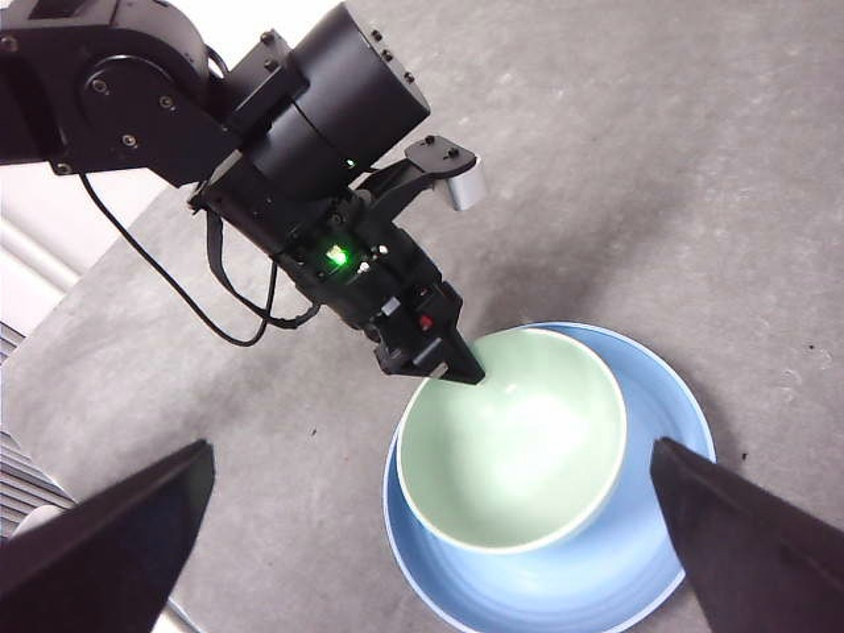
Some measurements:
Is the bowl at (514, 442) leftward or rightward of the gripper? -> right
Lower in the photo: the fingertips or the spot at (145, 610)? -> The spot at (145, 610).
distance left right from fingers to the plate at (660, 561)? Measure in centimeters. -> right: 11.9
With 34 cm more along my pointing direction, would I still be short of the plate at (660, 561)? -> No.
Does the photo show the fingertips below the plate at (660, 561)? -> No.
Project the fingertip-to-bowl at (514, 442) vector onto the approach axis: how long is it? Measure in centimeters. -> 21.5
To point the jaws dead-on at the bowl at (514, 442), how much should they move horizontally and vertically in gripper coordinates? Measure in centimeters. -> right: 5.1, down: 13.8
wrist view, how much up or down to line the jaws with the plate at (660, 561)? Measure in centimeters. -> down: 16.3
